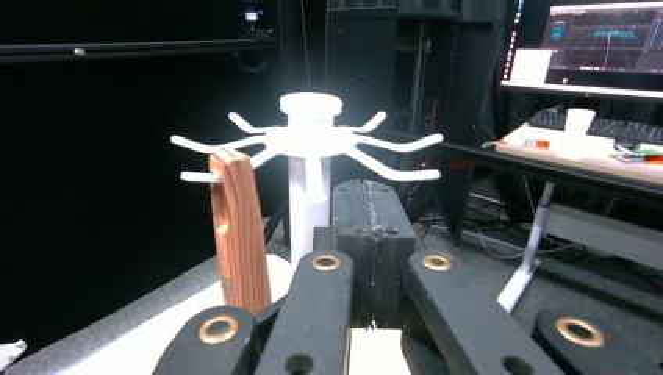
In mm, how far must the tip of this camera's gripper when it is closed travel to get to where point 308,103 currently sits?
49

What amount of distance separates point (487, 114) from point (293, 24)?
3.399ft

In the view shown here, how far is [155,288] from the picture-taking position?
1412 mm

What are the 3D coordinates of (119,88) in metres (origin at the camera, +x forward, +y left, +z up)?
(1.077, 0.675, 0.316)

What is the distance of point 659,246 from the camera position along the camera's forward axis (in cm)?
125.5

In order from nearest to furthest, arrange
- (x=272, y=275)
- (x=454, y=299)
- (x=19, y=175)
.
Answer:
(x=454, y=299) < (x=272, y=275) < (x=19, y=175)

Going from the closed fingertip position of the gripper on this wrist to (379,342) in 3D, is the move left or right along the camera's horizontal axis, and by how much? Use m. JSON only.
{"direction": "right", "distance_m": 0.069}

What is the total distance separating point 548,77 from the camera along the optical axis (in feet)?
4.24

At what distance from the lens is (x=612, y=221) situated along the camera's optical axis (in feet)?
4.36

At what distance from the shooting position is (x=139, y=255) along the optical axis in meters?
1.31

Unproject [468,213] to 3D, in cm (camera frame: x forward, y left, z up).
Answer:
(213.7, -86.5, -16.5)

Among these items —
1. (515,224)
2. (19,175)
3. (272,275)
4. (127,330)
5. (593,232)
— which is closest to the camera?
(272,275)

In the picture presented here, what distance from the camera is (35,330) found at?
3.677 ft

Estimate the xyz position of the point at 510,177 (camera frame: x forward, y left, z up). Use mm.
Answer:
(1937, -1027, 56)

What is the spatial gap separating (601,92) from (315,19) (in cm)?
109.4

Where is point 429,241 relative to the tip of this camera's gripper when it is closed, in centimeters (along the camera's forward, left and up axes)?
(177.5, -53.7, -29.6)

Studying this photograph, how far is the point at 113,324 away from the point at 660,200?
1.74 m

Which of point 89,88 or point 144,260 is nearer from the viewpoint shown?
point 89,88

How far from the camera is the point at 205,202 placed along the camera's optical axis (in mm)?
1467

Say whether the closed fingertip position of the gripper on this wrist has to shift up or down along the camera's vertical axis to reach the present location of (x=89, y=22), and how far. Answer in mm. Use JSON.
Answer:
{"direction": "up", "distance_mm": 471}

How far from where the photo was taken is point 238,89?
1.41 m

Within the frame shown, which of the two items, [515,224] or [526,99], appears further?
[515,224]

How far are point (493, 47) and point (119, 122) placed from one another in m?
1.38

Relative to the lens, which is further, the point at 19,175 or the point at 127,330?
the point at 127,330

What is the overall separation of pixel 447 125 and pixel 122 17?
1459 mm

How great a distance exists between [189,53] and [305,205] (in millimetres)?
1176

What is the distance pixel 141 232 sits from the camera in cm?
128.9
